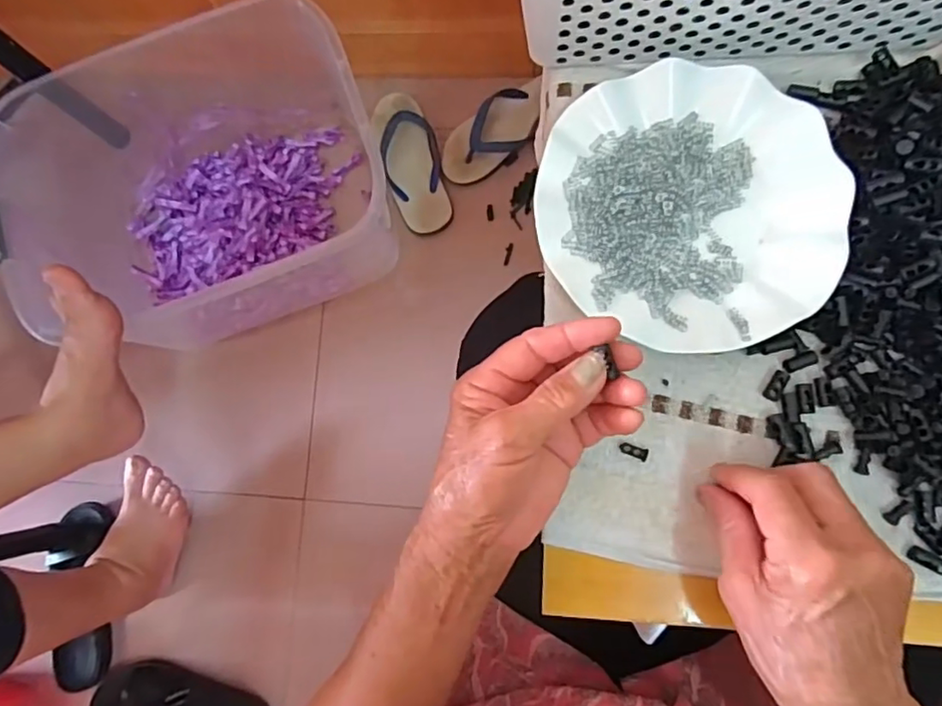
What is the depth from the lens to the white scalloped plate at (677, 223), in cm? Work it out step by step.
Edge pixels: (536, 200), (854, 200)
True size across the line of sight: about 20.0 cm
Apparent size = 854 - 536 = 318 px
Focal length: about 590 px
Depth = focal length * true size / apparent size = 590 * 20.0 / 318 = 37.1 cm
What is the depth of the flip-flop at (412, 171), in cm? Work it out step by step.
Edge pixels: (394, 92), (433, 234)
True size across the line of sight: about 23.1 cm
Apparent size = sqrt((433 - 394)^2 + (234 - 92)^2) = 147 px
Depth = focal length * true size / apparent size = 590 * 23.1 / 147 = 92.7 cm
